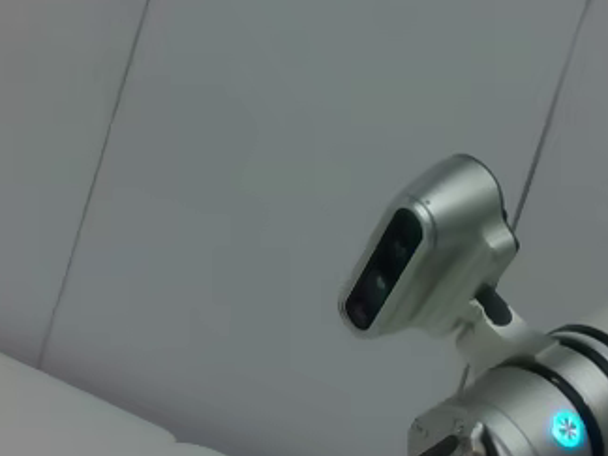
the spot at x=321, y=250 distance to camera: 39.6 in
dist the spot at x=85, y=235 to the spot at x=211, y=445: 9.4 in
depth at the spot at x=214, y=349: 40.9 in
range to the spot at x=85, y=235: 43.1 in
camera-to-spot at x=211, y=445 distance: 40.6 in
